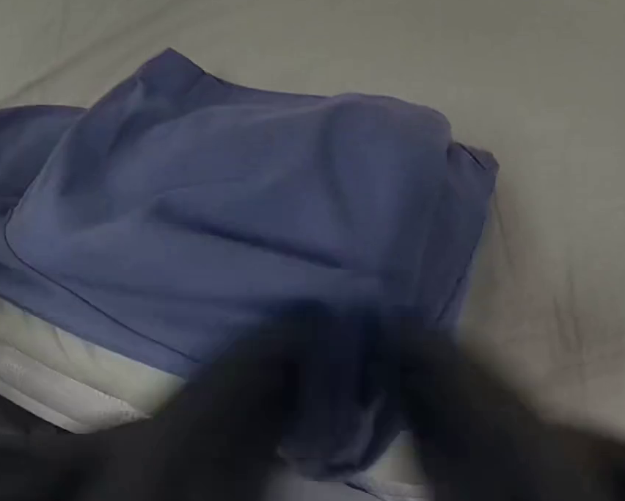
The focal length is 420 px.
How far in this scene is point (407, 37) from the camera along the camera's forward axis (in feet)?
0.77

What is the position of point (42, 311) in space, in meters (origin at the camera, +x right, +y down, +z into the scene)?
(-0.142, 0.042, 0.197)

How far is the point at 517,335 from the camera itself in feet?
0.53

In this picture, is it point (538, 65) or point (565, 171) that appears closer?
point (565, 171)

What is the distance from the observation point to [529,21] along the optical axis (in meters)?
0.22

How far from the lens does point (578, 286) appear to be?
16.1cm

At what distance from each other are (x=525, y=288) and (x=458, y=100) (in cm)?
10.9

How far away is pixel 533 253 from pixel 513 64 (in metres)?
0.12

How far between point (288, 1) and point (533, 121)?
20.1 cm

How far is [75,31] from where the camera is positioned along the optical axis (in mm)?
330

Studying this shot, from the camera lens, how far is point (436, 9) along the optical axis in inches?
9.37

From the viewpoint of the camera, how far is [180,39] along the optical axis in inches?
11.09

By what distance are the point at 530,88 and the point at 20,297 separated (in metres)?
0.31

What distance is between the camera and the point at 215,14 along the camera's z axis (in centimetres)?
28.5

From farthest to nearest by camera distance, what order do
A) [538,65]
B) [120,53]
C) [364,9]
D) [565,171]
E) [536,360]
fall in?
[120,53], [364,9], [538,65], [565,171], [536,360]

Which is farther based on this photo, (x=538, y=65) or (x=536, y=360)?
(x=538, y=65)

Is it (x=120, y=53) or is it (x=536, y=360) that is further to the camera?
(x=120, y=53)

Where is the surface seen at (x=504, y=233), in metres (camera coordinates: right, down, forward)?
(0.087, -0.005, 0.178)

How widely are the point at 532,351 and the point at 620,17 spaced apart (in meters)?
0.23

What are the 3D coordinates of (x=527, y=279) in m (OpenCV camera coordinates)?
(0.093, 0.017, 0.168)

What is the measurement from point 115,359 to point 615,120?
0.959 ft

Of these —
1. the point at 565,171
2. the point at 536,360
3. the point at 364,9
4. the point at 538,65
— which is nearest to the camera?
the point at 536,360

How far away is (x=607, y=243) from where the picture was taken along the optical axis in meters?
0.16
